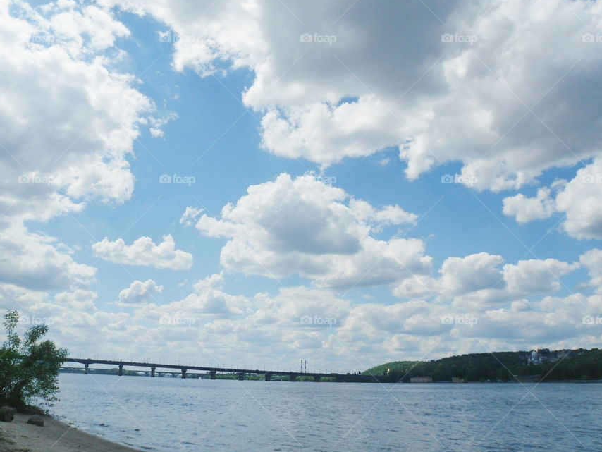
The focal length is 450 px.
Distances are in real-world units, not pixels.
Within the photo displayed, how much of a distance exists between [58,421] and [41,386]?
196 inches

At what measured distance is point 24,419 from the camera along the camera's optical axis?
39.1m

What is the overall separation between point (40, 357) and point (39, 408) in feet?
25.5

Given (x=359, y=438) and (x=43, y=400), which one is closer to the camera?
(x=359, y=438)

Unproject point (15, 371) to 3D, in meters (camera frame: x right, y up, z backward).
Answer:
(-25.88, -13.21, -41.60)

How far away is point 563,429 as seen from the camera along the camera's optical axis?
56.4 m

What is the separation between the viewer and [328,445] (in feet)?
138

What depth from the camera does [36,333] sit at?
43.8 metres

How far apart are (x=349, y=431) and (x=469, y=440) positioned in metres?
13.5

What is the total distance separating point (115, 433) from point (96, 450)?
49.7 ft

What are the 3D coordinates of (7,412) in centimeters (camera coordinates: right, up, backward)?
(-2136, -1357, -3337)

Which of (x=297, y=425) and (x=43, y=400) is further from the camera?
(x=43, y=400)

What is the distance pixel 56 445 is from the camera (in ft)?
98.0

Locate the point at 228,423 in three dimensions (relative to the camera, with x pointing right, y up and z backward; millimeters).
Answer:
(-9354, -25547, -59249)

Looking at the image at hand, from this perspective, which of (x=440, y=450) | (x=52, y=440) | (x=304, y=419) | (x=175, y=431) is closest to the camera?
(x=52, y=440)

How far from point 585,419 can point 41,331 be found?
7506 centimetres

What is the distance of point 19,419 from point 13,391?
6045 mm

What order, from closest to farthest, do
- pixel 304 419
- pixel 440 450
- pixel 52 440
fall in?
pixel 52 440 < pixel 440 450 < pixel 304 419

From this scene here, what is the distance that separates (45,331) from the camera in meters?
44.4

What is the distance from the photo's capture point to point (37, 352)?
142ft

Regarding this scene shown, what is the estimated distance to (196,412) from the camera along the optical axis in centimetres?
7444

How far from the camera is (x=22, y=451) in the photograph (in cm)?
2322
